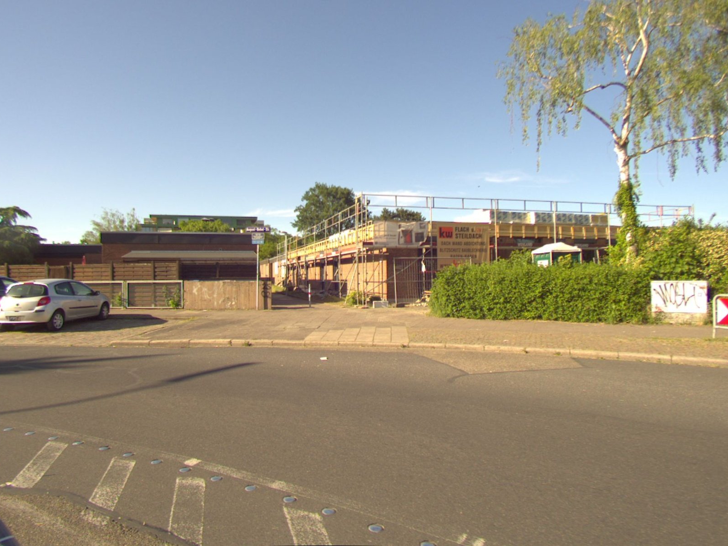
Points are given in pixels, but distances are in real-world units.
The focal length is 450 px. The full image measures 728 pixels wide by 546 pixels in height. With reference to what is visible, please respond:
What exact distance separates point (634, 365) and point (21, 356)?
10.8m

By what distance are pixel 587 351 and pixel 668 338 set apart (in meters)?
2.07

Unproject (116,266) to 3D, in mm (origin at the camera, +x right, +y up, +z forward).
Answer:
(-10394, 268, 18339)

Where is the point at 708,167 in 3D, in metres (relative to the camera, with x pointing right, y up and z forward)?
(11.83, 3.53, 16.64)

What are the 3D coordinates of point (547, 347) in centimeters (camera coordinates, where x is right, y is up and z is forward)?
(349, -138, 900)

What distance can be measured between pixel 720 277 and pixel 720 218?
3087mm

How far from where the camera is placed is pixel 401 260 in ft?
65.1

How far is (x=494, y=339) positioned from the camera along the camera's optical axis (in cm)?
972

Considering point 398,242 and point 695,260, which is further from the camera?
point 398,242

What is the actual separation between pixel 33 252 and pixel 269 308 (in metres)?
20.3

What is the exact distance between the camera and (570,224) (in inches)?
892

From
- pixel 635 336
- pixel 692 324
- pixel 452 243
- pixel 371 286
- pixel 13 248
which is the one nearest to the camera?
pixel 635 336

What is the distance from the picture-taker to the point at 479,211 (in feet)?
75.1

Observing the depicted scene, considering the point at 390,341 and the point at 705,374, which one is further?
the point at 390,341

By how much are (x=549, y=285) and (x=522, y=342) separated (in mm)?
4430

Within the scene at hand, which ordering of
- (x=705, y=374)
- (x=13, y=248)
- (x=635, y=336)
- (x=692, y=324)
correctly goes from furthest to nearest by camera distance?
1. (x=13, y=248)
2. (x=692, y=324)
3. (x=635, y=336)
4. (x=705, y=374)

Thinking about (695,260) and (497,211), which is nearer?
(695,260)

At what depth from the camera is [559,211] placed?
2329 centimetres

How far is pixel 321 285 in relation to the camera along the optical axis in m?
31.7

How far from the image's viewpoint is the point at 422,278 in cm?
2036

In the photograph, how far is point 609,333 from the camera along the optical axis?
10.1 m

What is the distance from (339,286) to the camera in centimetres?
2655

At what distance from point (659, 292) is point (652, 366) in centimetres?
603
